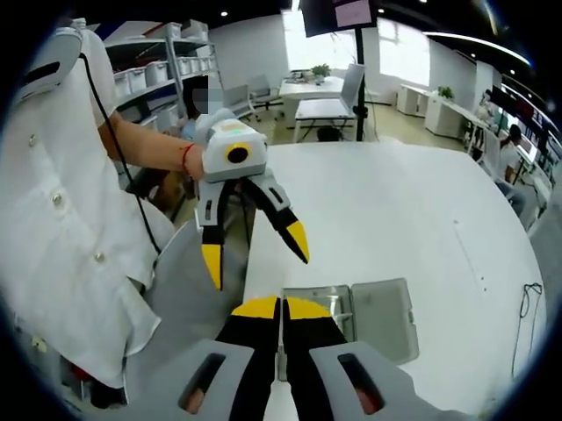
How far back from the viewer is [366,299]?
0.272 m

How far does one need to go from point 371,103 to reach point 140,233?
490.0 centimetres

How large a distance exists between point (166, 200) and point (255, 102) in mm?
2663

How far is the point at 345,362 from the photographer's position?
49mm

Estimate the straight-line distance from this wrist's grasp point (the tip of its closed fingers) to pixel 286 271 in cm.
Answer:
24.3

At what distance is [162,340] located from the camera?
0.187m

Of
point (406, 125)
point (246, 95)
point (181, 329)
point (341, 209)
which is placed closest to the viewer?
point (181, 329)

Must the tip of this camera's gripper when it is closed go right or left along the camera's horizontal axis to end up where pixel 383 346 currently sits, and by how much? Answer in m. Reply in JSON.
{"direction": "right", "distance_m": 0.162}

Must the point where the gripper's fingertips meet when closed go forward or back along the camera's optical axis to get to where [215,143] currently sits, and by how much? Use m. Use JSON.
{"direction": "forward", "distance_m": 0.041}

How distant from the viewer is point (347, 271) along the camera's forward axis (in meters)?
0.344

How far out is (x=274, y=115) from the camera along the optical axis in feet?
11.209

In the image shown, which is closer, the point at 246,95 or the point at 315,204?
the point at 315,204

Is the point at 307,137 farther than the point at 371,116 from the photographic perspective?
No

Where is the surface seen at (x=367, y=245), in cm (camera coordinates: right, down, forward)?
(19.1, 6.8, 37.8)

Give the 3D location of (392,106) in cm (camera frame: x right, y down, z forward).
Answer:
(287.7, -281.9, 359.7)

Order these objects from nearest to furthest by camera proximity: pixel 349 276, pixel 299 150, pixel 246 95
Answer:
1. pixel 349 276
2. pixel 299 150
3. pixel 246 95

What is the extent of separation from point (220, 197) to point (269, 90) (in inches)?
154.54

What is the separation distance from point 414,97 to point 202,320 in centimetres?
500.4

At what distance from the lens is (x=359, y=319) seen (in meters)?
0.251

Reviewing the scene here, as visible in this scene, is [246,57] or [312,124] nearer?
[312,124]

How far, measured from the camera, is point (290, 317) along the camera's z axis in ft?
0.267

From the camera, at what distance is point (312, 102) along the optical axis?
87.9 centimetres

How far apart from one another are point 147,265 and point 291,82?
3.273 m

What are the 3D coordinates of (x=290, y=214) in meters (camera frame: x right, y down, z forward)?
(0.010, 0.000, 0.220)

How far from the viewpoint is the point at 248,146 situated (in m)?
0.182

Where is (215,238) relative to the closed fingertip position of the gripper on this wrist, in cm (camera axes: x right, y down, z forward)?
(-7.3, -3.7, 6.1)

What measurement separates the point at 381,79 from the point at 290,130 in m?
3.045
